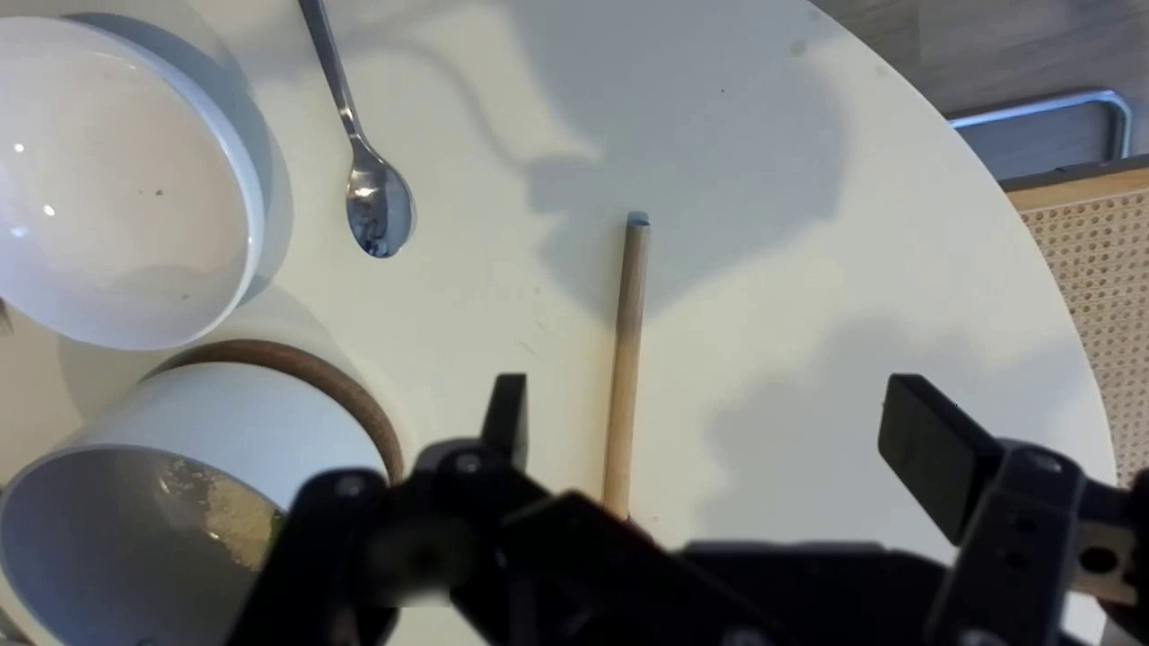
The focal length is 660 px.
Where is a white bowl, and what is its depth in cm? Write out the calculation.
Position in the image: (129, 180)
Edge pixels: (131, 43), (131, 348)
Size in the image = 348 − 43 = 305 px
Physical size ≈ 16.9 cm
Distance = focal length × physical size / size in the image = 660 × 16.9 / 305 = 36.6 cm
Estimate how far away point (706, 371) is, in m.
0.43
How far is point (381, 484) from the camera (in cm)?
11.0
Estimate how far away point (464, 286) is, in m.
0.41
